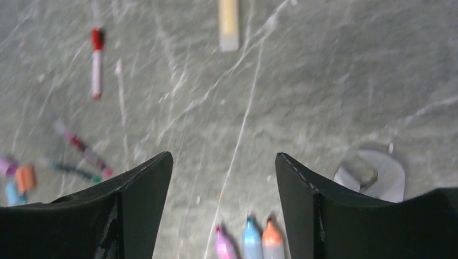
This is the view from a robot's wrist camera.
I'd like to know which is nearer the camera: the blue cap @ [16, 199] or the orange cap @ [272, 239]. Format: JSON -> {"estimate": "orange cap"}
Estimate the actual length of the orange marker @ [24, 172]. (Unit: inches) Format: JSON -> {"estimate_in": 1.7}
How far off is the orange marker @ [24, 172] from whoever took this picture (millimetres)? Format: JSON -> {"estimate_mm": 411}
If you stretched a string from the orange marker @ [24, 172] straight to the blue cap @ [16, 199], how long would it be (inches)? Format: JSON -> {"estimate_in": 2.1}
